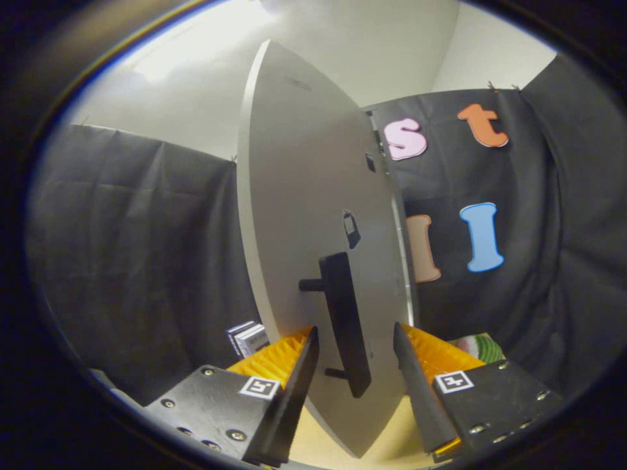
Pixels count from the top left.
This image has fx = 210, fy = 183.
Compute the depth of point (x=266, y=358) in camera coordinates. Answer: 10.1 cm
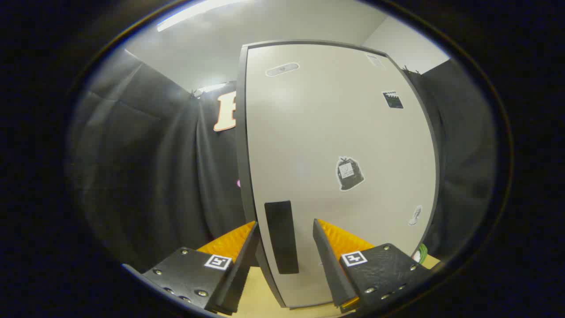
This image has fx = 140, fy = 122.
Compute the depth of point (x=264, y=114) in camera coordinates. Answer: 18.5 cm
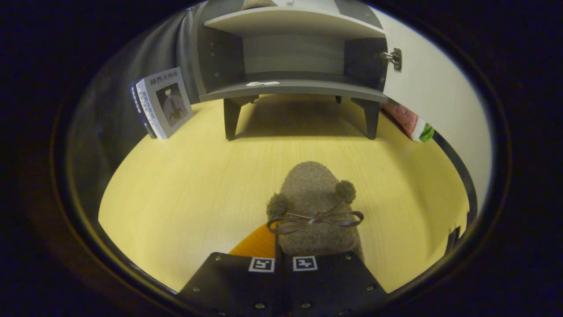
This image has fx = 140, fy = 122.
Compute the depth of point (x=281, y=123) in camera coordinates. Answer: 33.6 cm
